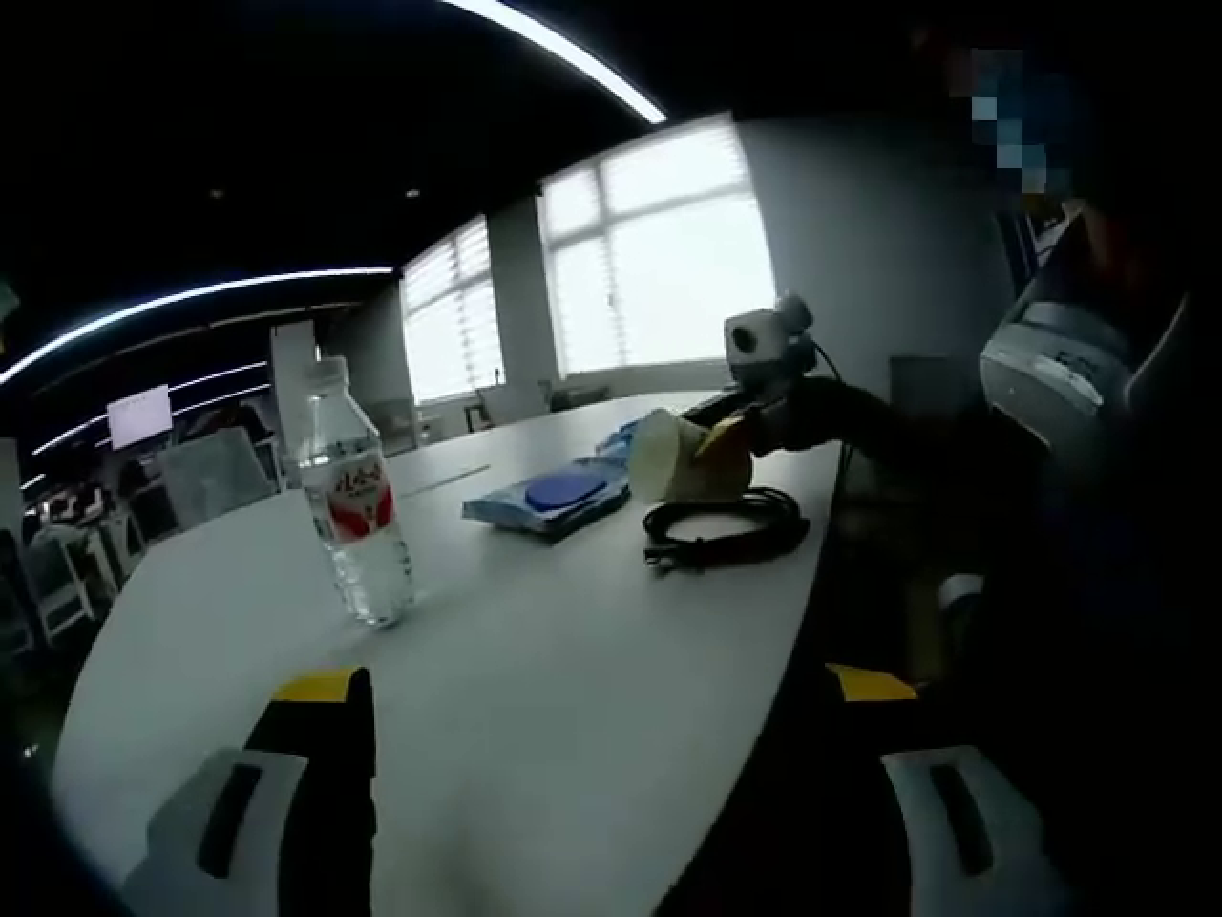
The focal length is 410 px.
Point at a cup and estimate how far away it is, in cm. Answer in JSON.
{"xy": [663, 467], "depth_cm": 29.7}
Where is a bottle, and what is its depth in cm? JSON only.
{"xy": [340, 463], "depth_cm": 20.0}
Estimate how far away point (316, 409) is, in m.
0.20
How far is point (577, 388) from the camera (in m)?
3.06
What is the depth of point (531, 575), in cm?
29.1
